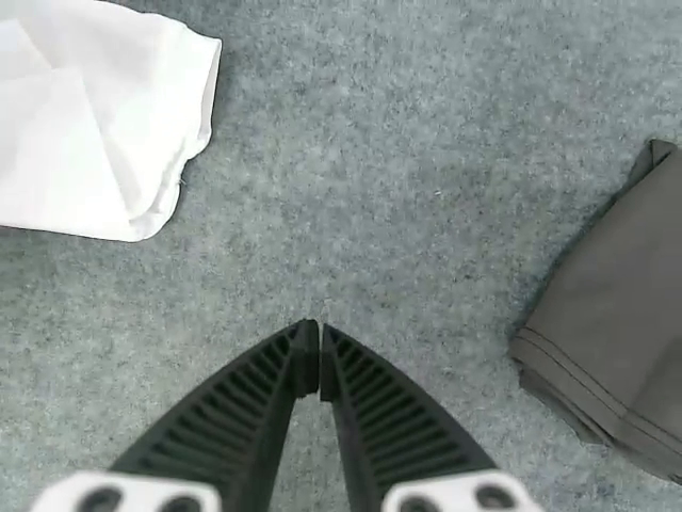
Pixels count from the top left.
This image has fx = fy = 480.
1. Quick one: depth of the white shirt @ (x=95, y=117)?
approx. 25 cm
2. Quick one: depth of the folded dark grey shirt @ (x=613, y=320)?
approx. 29 cm
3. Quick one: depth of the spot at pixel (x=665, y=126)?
approx. 31 cm
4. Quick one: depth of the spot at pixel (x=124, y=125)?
approx. 25 cm
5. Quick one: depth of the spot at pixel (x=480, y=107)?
approx. 29 cm
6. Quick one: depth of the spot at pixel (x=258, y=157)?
approx. 27 cm
